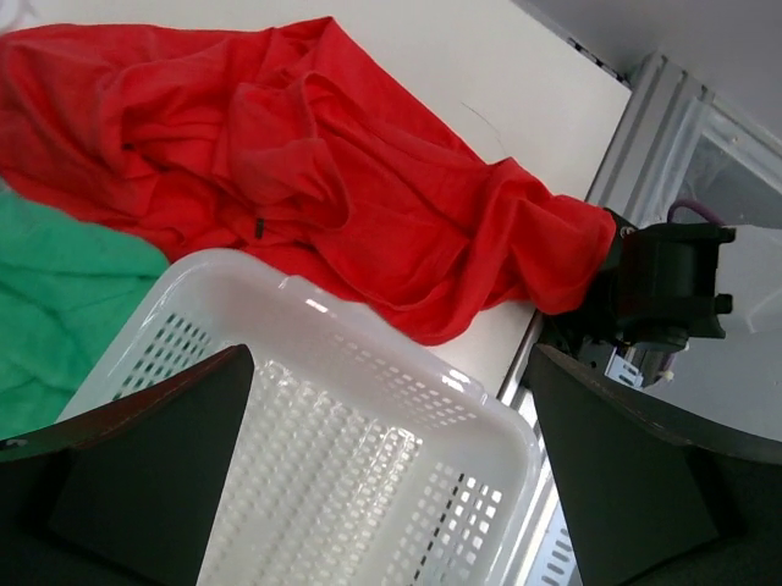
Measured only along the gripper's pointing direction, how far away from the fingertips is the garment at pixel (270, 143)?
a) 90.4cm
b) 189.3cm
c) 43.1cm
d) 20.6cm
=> d
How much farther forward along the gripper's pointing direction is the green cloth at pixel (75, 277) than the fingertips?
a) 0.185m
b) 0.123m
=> b
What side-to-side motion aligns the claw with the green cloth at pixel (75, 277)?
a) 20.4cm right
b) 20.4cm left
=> b
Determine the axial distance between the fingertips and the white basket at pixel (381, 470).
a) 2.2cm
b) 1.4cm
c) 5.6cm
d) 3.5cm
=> c
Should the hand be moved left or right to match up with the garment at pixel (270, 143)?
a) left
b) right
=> a
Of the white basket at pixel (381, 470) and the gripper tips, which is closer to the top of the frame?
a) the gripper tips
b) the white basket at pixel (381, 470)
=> a
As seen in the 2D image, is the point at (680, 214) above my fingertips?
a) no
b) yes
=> b
